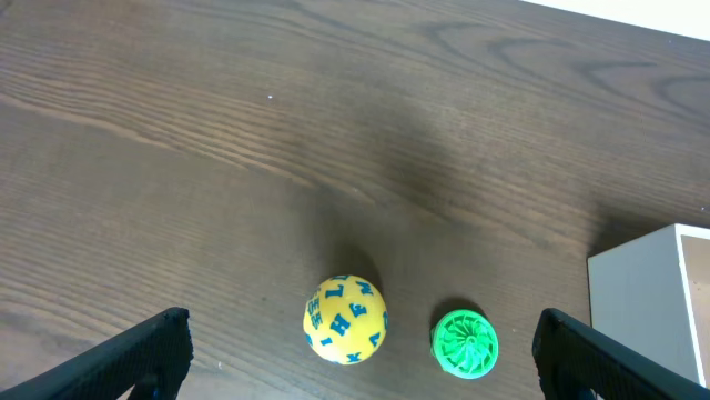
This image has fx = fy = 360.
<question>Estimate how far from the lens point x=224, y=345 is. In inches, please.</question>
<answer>About 11.9 in.</answer>
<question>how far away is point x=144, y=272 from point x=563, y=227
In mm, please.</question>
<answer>About 400 mm.</answer>
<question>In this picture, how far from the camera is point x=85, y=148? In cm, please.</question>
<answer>About 37.0 cm.</answer>
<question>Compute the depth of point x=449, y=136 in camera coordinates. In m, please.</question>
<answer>About 0.394 m.</answer>
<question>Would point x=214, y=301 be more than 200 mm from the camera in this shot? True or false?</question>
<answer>True.</answer>
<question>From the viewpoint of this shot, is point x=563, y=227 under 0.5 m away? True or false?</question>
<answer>True.</answer>
